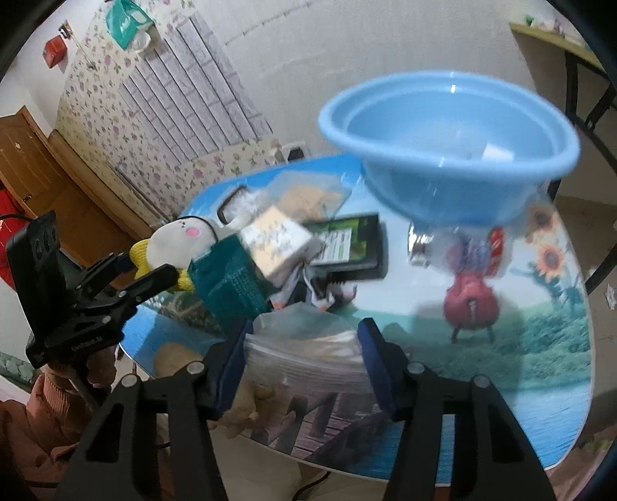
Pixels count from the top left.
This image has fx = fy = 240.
distance camera to the point at 464,186 ... 11.9cm
depth to the point at 258,120 ... 76.0cm
far object the point at 388,134 vs the point at 474,193 ... the point at 388,134
camera proximity the point at 333,264 vs the point at 492,240 ... the point at 492,240
camera range to the point at 471,96 ... 18.9cm
spatial distance the point at 258,120 to the point at 388,134 ... 68.5cm
